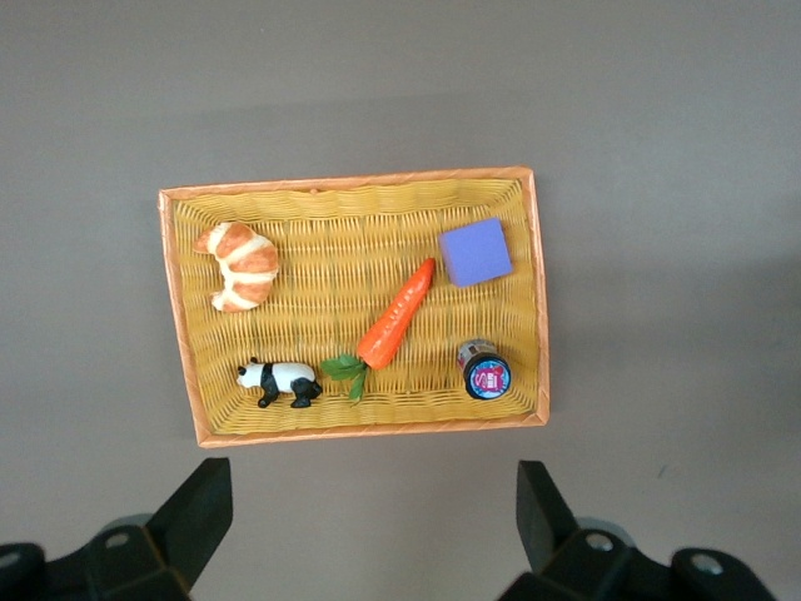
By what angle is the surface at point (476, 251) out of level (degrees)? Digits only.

1

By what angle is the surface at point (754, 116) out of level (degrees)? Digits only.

0

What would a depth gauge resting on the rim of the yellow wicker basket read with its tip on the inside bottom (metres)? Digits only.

0.06

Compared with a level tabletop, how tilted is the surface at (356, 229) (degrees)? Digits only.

1

